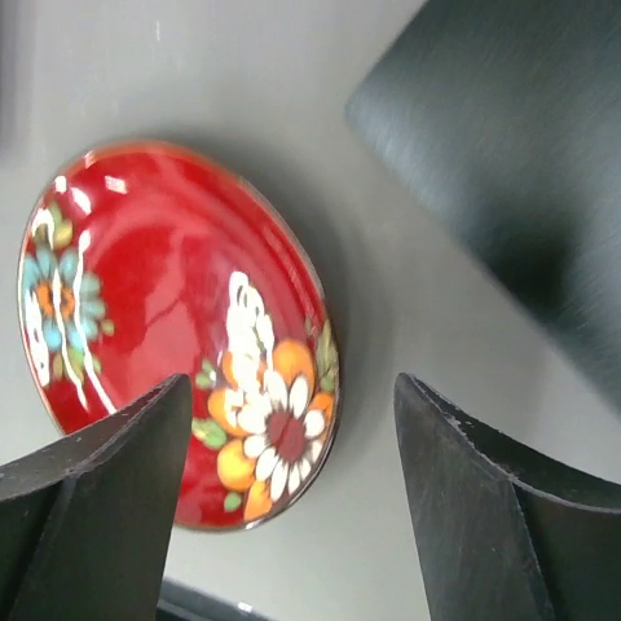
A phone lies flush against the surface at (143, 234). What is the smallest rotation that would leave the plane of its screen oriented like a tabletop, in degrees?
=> 10 deg.
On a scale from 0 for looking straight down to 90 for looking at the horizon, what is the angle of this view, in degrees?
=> 28 deg.
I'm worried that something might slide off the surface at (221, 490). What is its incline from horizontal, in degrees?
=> 21 deg.
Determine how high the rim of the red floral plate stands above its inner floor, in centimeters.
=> 1.3 centimetres.
